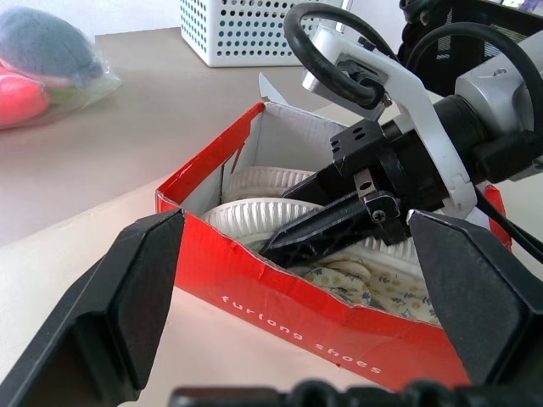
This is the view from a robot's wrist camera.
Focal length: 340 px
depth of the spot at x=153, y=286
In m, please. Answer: Maybe 0.076 metres.
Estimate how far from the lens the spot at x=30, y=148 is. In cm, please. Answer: Looks like 30.8 centimetres.
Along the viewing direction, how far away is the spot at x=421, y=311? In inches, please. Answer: Approximately 7.4 inches.
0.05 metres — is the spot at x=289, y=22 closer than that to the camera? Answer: no
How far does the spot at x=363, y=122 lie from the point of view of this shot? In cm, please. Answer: 19.3 centimetres.
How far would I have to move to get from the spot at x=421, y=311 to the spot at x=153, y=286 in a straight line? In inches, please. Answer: Looks like 6.4 inches.
